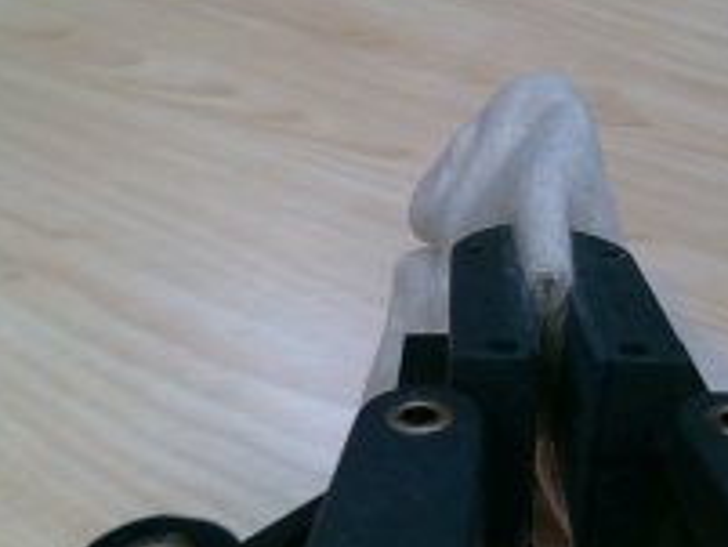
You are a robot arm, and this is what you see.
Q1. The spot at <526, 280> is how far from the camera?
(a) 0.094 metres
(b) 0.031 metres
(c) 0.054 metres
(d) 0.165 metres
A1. a

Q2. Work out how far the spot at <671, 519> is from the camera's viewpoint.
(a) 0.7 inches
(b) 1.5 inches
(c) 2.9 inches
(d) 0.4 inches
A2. c

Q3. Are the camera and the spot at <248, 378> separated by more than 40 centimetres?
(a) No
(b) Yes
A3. a

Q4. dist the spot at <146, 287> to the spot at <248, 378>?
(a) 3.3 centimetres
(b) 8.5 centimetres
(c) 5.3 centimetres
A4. c

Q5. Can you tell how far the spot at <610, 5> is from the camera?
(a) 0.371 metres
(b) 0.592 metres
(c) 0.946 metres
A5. a

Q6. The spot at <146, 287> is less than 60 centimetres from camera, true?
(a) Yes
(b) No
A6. a

